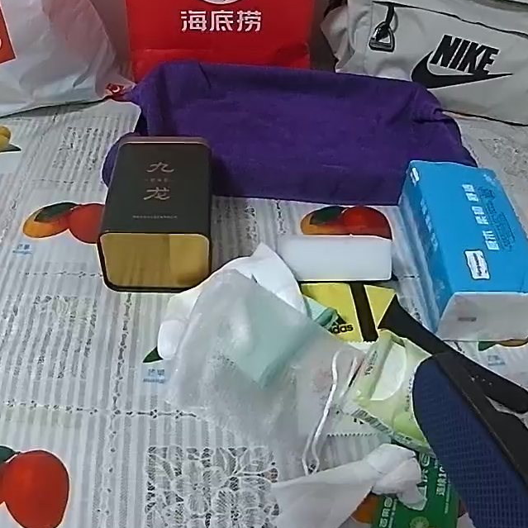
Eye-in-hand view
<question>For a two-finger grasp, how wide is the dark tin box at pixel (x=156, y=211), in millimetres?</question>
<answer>78 millimetres.</answer>
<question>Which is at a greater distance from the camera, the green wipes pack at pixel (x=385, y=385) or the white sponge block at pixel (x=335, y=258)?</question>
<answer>The white sponge block.</answer>
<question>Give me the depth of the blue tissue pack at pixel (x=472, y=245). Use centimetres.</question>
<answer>33.6 centimetres.</answer>
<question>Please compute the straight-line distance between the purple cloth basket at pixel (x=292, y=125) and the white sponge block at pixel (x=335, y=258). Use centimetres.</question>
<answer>24.9 centimetres.</answer>
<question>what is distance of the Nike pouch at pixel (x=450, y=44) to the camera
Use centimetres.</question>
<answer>56.1 centimetres.</answer>
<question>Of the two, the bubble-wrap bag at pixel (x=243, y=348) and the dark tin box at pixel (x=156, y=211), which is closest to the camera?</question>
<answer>The bubble-wrap bag.</answer>
